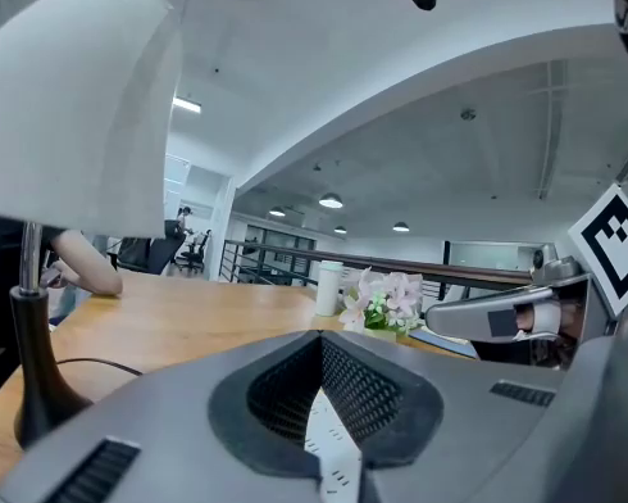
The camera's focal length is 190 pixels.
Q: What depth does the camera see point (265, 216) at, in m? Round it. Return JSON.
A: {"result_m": 5.8}
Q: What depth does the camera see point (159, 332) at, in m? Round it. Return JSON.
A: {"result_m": 0.3}
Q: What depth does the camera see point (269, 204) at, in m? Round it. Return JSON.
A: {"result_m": 5.8}
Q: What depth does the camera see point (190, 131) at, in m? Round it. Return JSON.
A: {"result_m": 3.1}
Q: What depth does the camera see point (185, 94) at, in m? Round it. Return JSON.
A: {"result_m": 2.7}
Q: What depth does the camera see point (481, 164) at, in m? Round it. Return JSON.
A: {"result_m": 2.6}
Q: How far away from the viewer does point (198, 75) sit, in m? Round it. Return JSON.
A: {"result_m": 2.3}
